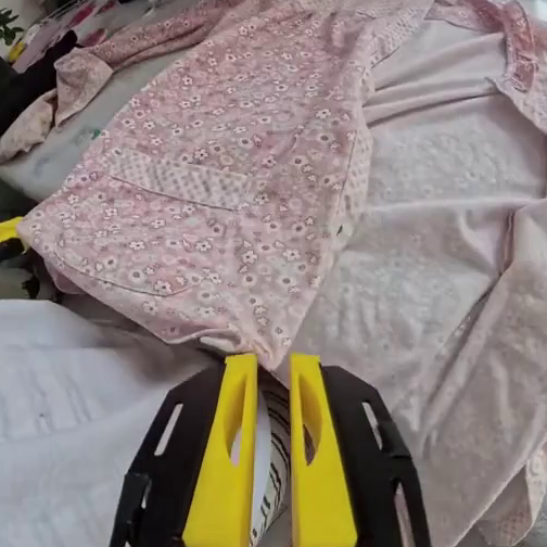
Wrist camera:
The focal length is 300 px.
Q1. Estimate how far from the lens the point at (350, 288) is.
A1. 0.243 m.

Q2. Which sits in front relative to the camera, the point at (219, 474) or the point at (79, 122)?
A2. The point at (219, 474).

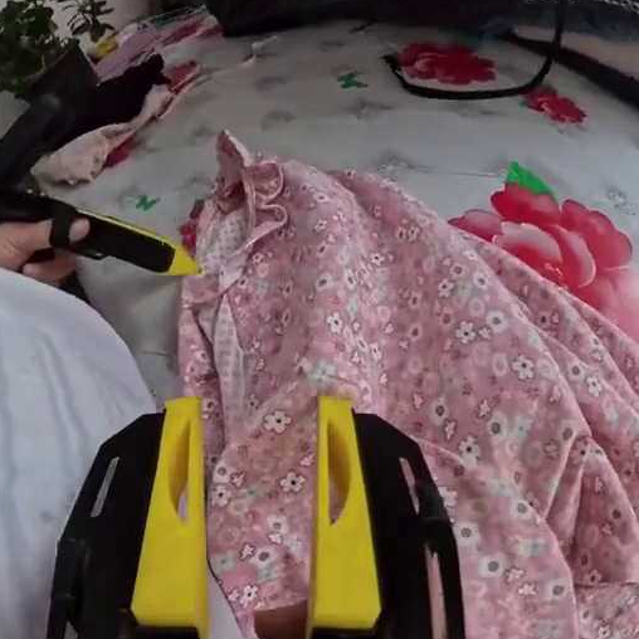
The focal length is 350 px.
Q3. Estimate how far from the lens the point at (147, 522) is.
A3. 0.061 m.

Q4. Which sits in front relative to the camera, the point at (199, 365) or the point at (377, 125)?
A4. The point at (199, 365).

